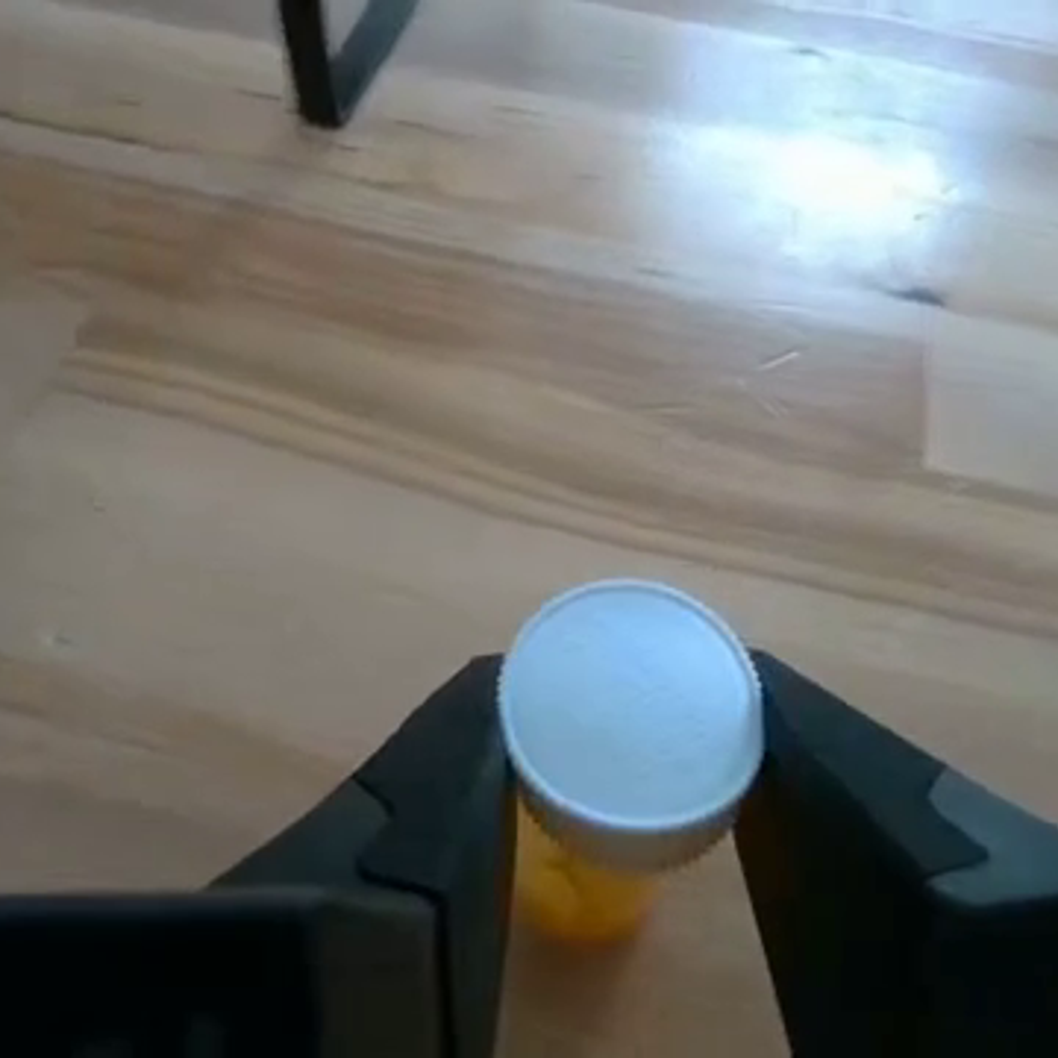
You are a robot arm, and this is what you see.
Out of the black shelf leg near 327,63 and the white cap near 633,721, closest to the camera is the white cap.
The width across the white cap near 633,721 works out to 2.5cm.
